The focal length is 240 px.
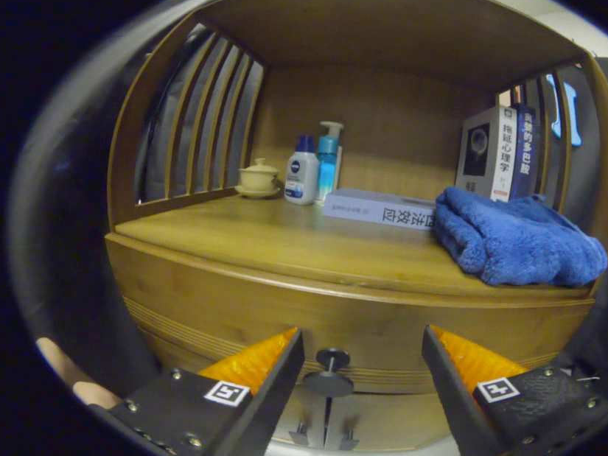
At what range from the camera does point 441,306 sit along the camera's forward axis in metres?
0.134

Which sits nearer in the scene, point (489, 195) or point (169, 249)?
point (169, 249)

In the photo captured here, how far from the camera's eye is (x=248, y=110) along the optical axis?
1.548 feet

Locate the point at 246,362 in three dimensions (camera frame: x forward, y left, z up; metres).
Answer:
(0.101, 0.034, -0.075)

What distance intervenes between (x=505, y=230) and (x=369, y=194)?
0.969 feet

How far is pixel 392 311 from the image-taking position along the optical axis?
14.2 centimetres

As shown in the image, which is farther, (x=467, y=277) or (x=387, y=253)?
(x=387, y=253)

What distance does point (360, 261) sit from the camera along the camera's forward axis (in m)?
0.186

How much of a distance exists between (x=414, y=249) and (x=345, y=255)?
3.10 inches

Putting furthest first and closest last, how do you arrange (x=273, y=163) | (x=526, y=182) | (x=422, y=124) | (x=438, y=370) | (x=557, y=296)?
(x=273, y=163) → (x=422, y=124) → (x=526, y=182) → (x=557, y=296) → (x=438, y=370)

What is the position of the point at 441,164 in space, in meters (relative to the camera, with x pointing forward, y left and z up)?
(0.422, -0.273, 0.157)

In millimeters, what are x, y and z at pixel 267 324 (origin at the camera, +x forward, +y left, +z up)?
(166, 31, -80)

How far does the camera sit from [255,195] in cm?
44.2

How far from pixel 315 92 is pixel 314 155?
20.4cm

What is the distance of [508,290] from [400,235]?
151mm

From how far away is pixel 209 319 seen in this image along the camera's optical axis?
0.179m

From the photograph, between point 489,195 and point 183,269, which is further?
point 489,195

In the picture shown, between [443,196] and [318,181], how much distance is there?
22.4 cm

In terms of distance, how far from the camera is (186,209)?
329 millimetres

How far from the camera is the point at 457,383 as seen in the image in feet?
0.205

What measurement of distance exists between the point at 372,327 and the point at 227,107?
470 millimetres

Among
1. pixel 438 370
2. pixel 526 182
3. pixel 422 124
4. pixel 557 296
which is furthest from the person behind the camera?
pixel 422 124

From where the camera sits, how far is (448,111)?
0.390m
